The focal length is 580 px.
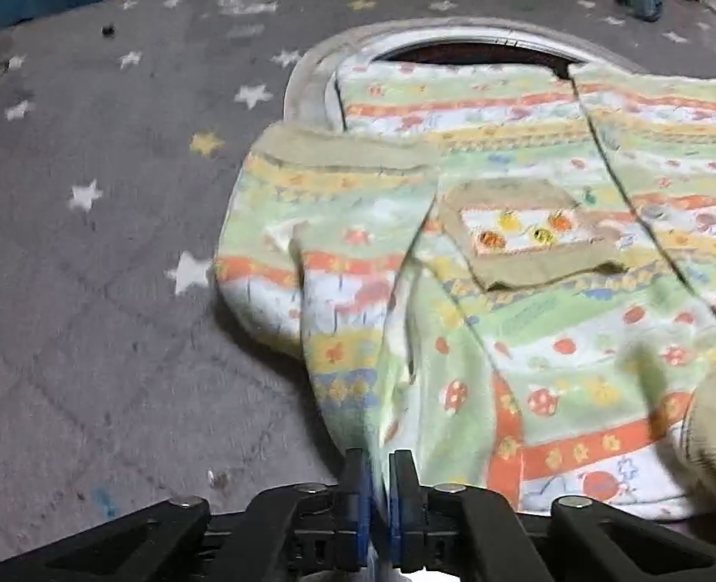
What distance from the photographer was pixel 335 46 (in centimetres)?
41.5

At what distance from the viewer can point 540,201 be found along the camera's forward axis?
28.6 centimetres

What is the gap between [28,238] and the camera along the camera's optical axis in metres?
0.272

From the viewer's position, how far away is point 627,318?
0.222 m

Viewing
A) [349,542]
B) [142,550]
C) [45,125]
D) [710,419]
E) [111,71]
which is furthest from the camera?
[111,71]

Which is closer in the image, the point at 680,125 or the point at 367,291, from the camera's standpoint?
the point at 367,291

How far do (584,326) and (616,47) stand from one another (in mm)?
357

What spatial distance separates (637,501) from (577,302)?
89mm

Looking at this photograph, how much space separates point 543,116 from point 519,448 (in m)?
0.247

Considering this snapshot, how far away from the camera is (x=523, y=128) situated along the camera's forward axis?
1.117 ft

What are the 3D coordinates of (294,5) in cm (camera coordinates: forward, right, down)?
(48.1, -6.0, -26.5)

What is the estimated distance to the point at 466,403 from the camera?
187 millimetres

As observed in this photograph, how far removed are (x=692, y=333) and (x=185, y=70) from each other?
0.374 meters

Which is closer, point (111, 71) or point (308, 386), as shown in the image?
point (308, 386)

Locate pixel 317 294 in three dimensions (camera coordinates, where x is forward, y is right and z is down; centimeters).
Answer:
(20.8, -1.5, 0.1)

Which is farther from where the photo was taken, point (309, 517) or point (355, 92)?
point (355, 92)

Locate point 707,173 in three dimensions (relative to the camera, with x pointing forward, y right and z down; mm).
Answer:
(316, 225, -80)

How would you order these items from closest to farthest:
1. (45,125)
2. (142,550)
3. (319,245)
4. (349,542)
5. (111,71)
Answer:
1. (142,550)
2. (349,542)
3. (319,245)
4. (45,125)
5. (111,71)

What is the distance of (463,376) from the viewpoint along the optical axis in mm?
193

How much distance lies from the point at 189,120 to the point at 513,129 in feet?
0.670

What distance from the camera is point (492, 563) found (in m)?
0.072

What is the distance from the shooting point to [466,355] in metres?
0.199

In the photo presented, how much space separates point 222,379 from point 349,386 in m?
0.060
